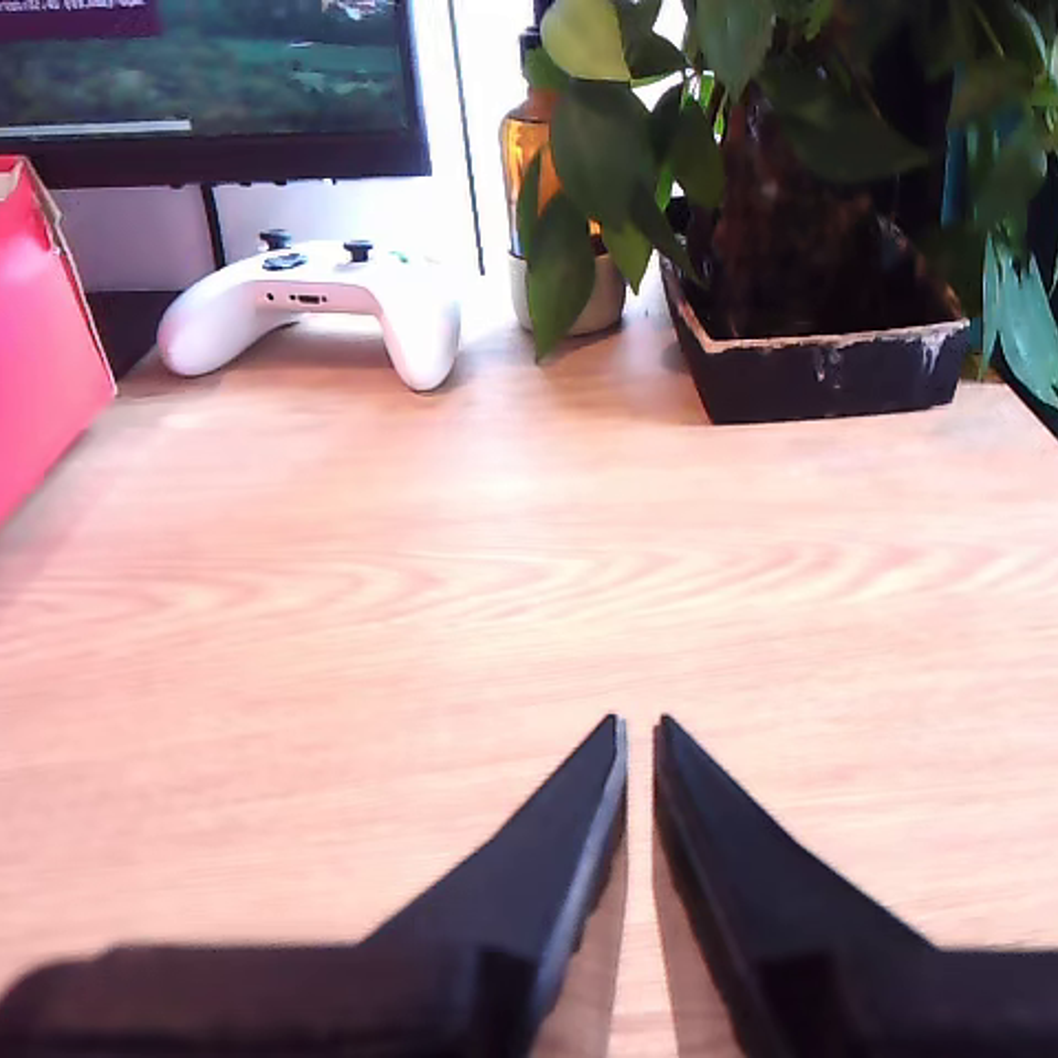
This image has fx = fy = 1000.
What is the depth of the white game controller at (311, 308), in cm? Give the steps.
True size ≈ 14.7 cm
Endpoints: (177, 300), (459, 318)
Size in pixels = √((459 − 177)² + (318 − 300)²) = 283 px
Distance = focal length × true size ÷ size in pixels = 1000 × 14.7 ÷ 283 = 51.9 cm
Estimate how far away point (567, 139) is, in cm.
41.2
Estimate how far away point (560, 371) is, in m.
0.513
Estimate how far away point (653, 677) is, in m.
0.319
